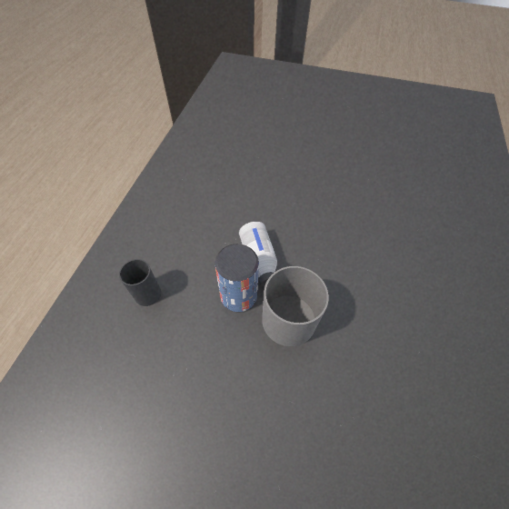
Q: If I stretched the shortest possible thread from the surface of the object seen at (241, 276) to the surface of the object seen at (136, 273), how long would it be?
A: 10.7cm
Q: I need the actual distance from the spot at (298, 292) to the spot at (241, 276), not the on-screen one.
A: 14.1cm
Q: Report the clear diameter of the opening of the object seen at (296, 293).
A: 9.0cm
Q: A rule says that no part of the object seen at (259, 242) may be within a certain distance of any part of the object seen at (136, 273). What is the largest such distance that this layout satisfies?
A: 16.4cm
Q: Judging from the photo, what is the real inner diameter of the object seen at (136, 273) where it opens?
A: 4.5cm
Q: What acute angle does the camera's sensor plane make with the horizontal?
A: 33 deg
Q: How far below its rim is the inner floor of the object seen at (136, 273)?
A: 7.4cm
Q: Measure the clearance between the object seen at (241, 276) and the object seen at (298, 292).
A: 1.8cm
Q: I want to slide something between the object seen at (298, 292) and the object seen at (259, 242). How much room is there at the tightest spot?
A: 1.8cm
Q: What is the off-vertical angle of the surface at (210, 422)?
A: 90 deg
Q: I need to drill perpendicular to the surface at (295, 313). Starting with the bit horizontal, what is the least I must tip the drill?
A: 90 deg
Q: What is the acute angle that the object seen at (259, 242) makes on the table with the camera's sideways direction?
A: 75 deg
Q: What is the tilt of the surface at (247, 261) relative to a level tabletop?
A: 0 deg
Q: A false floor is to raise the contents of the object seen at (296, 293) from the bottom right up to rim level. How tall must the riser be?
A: 10.0cm
